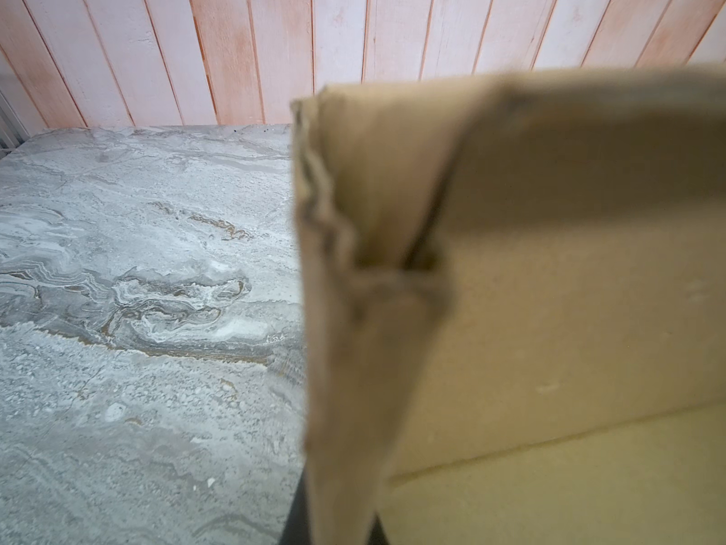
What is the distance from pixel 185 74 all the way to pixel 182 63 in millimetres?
12

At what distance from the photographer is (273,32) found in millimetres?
369

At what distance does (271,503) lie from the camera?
13.8 centimetres

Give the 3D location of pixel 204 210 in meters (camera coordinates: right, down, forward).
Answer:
(-0.156, -0.056, 0.284)

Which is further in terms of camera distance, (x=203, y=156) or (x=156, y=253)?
(x=203, y=156)

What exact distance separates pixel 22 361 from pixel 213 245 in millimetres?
141

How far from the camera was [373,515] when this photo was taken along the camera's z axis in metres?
0.07

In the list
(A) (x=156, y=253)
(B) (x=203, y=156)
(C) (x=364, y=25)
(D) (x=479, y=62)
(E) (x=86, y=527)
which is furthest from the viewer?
(D) (x=479, y=62)

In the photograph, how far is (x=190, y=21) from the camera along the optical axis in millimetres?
349

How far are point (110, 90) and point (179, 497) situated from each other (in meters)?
0.48

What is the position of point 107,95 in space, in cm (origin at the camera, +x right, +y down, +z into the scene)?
(-34.4, -22.3, 38.0)

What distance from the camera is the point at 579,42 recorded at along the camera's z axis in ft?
1.40

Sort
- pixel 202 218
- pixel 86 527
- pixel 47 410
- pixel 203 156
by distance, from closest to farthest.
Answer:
pixel 86 527 → pixel 47 410 → pixel 202 218 → pixel 203 156

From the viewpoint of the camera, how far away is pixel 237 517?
0.436 ft

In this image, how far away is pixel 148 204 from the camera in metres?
0.28

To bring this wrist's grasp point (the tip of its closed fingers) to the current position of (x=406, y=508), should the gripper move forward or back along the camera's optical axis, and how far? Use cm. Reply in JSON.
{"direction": "forward", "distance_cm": 5.0}

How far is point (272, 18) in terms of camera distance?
1.185 ft

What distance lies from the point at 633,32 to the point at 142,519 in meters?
0.65

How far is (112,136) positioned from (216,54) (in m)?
0.17

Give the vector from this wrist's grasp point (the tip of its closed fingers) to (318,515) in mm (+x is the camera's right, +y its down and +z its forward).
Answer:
(1, -4, -27)

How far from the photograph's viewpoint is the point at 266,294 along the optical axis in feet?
0.73

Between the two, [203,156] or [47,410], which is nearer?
[47,410]

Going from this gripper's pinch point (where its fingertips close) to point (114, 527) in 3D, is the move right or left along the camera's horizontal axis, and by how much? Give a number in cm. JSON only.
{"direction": "left", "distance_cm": 10.3}

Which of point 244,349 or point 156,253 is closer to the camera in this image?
point 244,349

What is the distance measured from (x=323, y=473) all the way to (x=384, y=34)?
0.45 m

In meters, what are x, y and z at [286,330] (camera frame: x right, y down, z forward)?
(-0.054, 0.037, 0.203)

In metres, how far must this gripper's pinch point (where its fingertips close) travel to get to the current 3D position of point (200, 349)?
0.13
